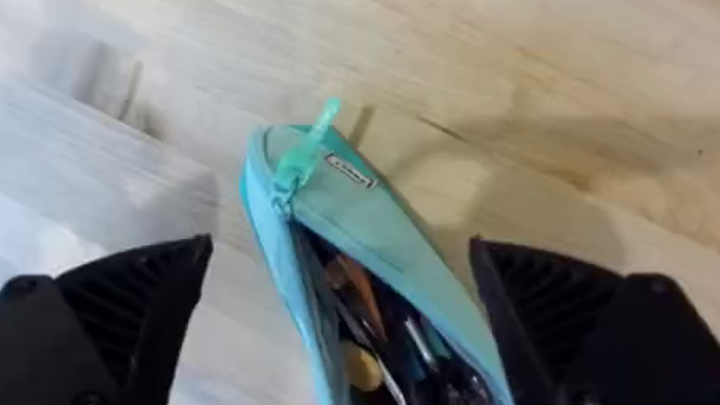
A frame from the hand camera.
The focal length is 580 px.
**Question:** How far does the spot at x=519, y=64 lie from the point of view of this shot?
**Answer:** roughly 0.372m

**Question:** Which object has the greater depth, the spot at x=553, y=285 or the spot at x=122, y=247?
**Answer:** the spot at x=122, y=247

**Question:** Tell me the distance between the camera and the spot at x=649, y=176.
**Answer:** roughly 0.364m

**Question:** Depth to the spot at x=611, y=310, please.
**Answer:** roughly 0.118m

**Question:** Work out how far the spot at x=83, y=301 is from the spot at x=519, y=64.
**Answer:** roughly 0.299m

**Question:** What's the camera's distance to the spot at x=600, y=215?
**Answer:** roughly 0.368m

